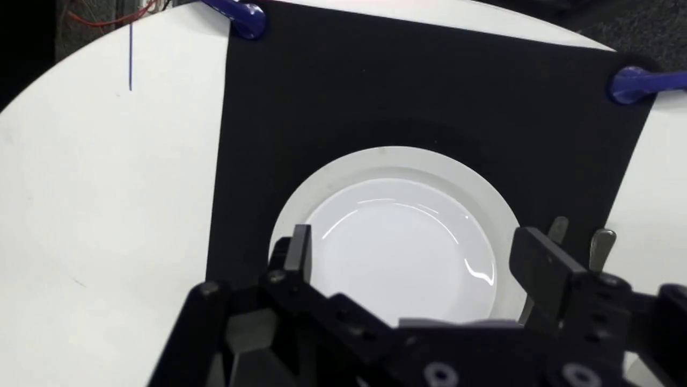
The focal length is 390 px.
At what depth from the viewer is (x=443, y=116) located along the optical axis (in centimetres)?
34.9

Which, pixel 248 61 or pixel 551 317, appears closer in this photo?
pixel 551 317

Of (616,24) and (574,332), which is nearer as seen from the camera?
(574,332)

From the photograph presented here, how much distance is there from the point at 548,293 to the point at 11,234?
0.584 m

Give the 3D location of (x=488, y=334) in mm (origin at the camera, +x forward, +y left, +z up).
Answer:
(99, -36, -35)

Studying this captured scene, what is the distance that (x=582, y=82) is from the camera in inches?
12.81

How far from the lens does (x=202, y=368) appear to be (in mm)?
81

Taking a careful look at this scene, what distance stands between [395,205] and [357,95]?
106mm

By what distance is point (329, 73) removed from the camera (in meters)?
0.359

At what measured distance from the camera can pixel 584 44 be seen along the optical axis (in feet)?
1.048

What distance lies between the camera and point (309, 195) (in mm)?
368

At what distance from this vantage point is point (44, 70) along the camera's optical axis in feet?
4.325

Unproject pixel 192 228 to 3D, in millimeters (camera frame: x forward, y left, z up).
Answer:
(425, 164, -36)

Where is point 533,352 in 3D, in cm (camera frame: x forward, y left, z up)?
(9.3, -4.4, -3.7)

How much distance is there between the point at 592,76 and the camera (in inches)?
12.73

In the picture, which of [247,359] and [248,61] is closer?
[248,61]

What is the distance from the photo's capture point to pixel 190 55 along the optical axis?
1.291 feet

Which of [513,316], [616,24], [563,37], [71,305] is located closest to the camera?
[563,37]

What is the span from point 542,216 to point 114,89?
0.445m

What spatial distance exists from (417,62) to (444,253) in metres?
0.174

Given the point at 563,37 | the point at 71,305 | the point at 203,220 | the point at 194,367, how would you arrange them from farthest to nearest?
the point at 71,305, the point at 203,220, the point at 563,37, the point at 194,367

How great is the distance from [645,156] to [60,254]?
0.612m

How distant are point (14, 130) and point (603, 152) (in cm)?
60.9
